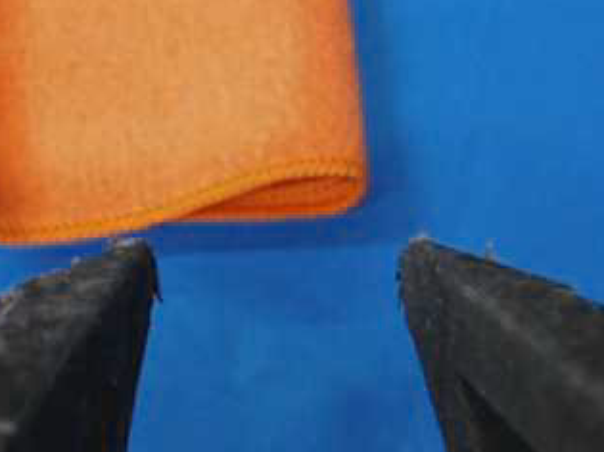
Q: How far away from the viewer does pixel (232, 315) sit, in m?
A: Maybe 0.343m.
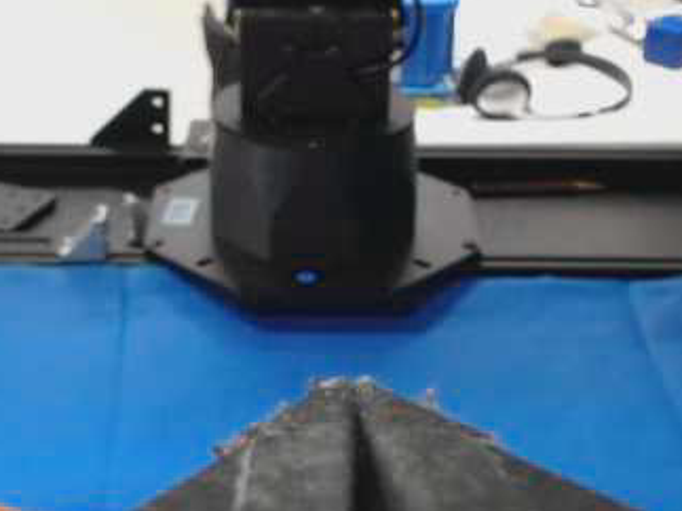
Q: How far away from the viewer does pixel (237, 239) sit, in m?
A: Maybe 0.725m.
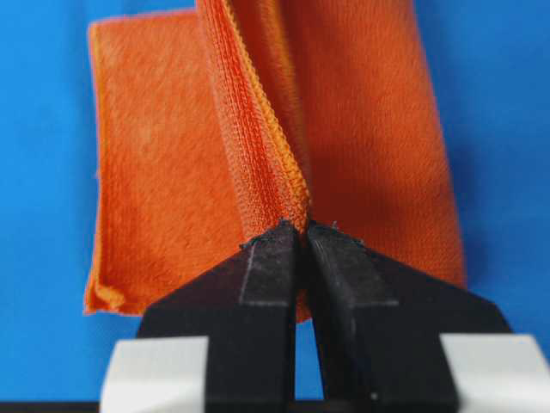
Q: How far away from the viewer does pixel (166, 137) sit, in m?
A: Maybe 0.236m.
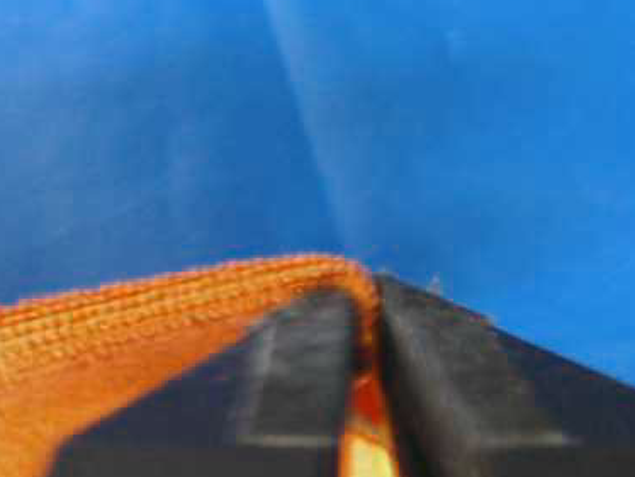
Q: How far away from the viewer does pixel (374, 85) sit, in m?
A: Maybe 0.266m.
